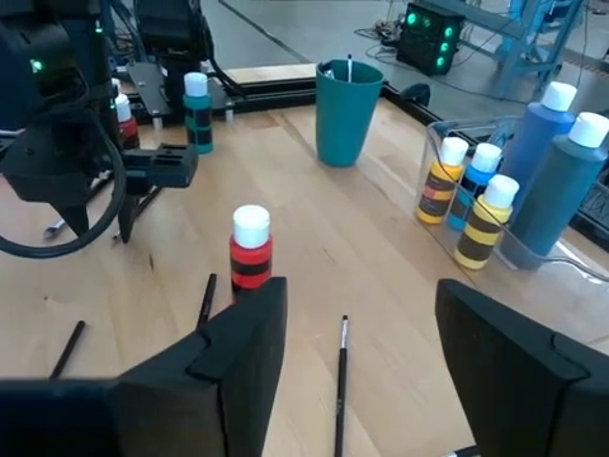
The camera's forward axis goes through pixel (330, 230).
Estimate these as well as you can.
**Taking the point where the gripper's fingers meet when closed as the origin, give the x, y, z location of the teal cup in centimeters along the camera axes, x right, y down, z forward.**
[1.1, -17.0, 38.9]

